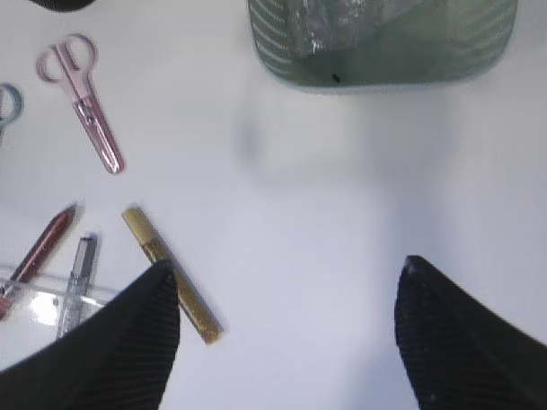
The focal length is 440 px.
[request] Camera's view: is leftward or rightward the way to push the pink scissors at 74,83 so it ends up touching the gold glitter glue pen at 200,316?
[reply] rightward
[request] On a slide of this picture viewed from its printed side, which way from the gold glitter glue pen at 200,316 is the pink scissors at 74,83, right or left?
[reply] left
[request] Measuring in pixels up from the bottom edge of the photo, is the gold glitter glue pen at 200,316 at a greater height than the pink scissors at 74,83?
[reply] no
